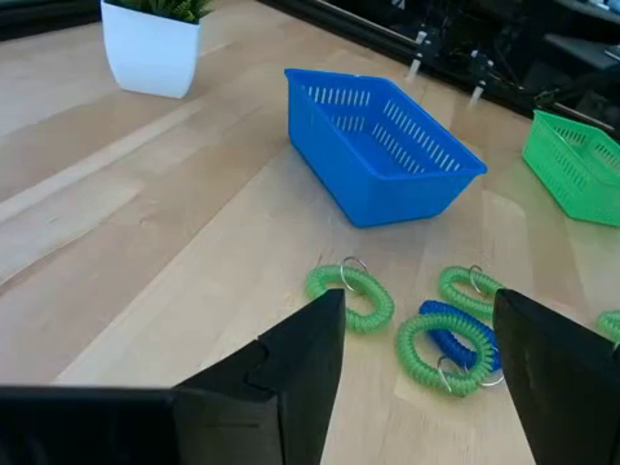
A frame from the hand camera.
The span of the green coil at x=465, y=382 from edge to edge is 6.0 cm.
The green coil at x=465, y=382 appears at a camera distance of 24.1 cm.
